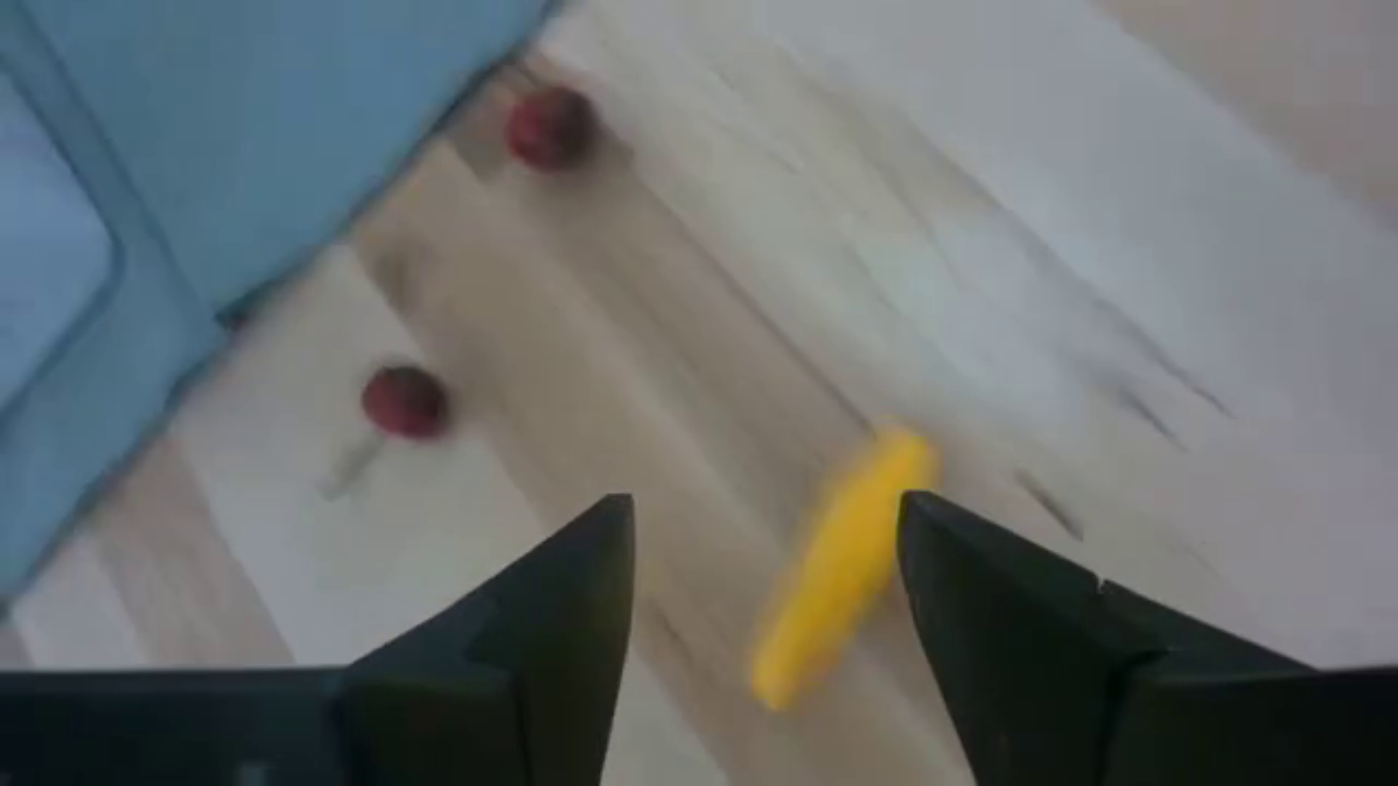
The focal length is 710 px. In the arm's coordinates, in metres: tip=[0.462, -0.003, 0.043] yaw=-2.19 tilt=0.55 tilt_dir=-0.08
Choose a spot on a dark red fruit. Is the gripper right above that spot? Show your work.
Dark red fruit: at (551, 127)
Where the gripper would land: (815, 505)
Offset right in the picture ≈ -0.066 m
Offset up in the picture ≈ 0.094 m
Picture right, in the arm's axes = (cos(yaw), sin(yaw)) = (cos(-2.19), sin(-2.19)) = (-0.580, -0.814)
Picture up, in the arm's axes = (-sin(yaw), cos(yaw)) = (0.814, -0.580)
Move = offset right × picture right + offset up × picture up = -0.066 × (-0.580, -0.814) + 0.094 × (0.814, -0.580) = (0.115, -0.001) m
Goal = tip + move = (0.462, -0.003) + (0.115, -0.001) = (0.577, -0.004) m
Length of the move = √(0.115² + (-0.001)²) = 0.115 m
Lined up (within 0.02 m)? 0.115 ≥ 0.02, so no
